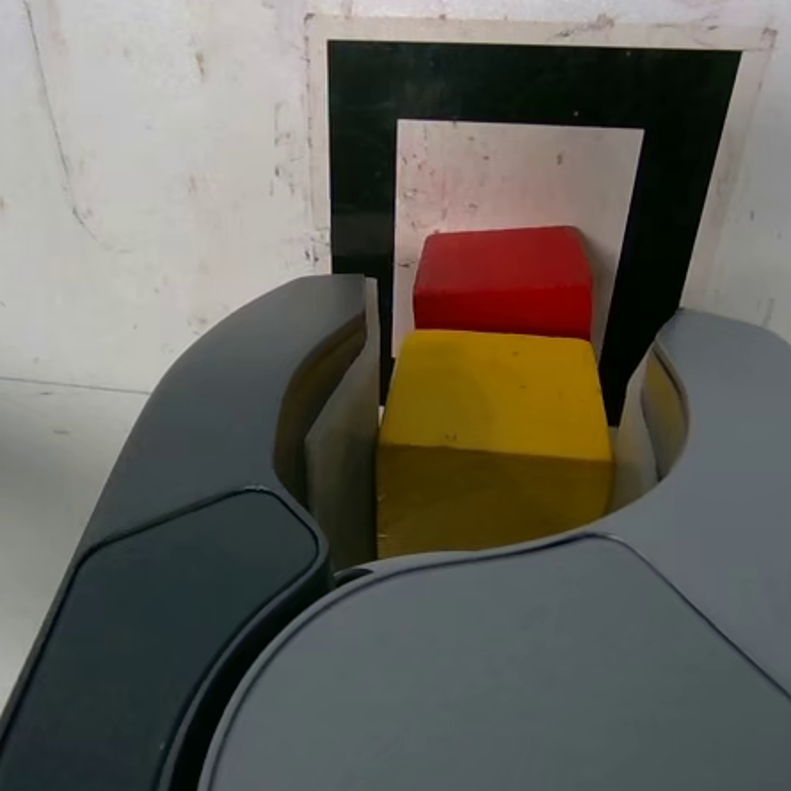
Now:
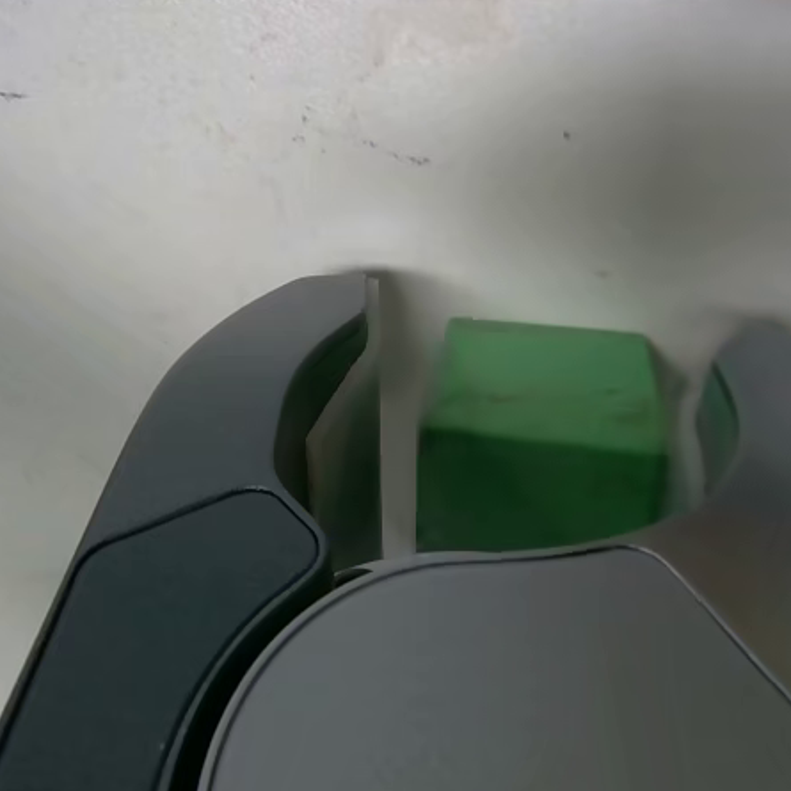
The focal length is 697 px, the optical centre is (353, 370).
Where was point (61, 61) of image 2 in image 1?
[110, 423]
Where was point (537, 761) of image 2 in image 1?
on the gripper
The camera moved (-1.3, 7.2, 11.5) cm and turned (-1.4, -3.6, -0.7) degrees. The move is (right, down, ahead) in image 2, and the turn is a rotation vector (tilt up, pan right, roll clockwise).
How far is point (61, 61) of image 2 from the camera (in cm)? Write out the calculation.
In image 1: (110, 423)
Lens distortion: small
With the camera's turn undone = (110, 423) rotated by (1.4, 3.6, 0.7) degrees = (158, 402)
Parallax in y = 402 − 61 = 341 px
Pixels from centre = 402 − 370 = 32 px
Depth = (focal length × move down − pixels from centre × move ahead) / parallax = (697 × 7.2 − 32 × 11.5) / 341 = (5018.4 − 368) / 341 = 4650.4 / 341 = 13.6 cm
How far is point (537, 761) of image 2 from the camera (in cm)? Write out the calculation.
In image 1: it moves with the camera, so can't triangulate
Estimated depth ≈ 5.0 cm
